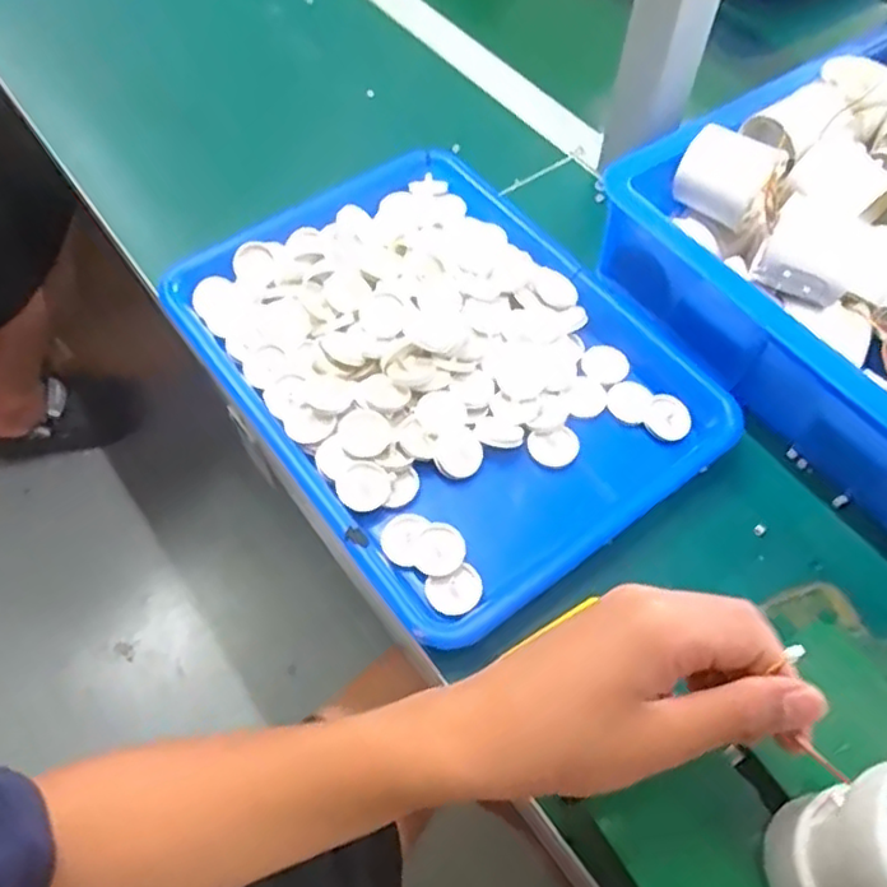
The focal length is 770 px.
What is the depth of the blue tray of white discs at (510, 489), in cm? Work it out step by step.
Edge pixels: (324, 193), (596, 553)
Physical span: about 30.5 cm
Apparent span = sqrt((596 - 324)^2 + (553 - 193)^2) = 451 px
Distance = focal length * physical span / apparent span = 770 * 30.5 / 451 = 52.1 cm
